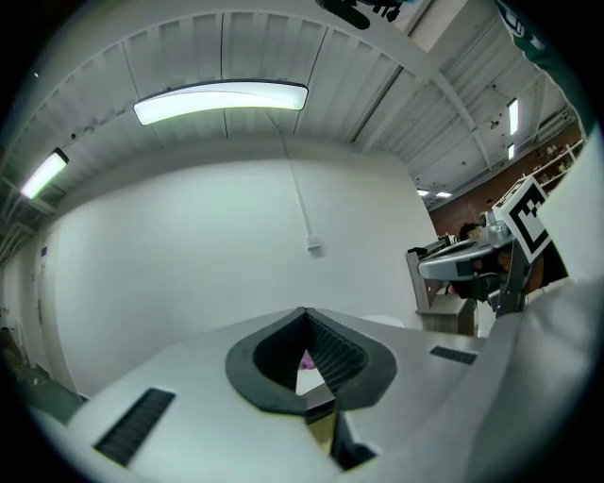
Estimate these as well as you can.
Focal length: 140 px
Figure out whether point (x=209, y=181) or point (x=243, y=144) is nearer the camera.
=> point (x=209, y=181)
What is the distance between the camera and point (x=418, y=285)?
=> 44.2 in
Point (x=209, y=181) to point (x=234, y=189), how far?
=> 8.8 in
Say the depth of point (x=278, y=171).
=> 45.7 in
Point (x=373, y=269): less than 30 in from camera?
=> no
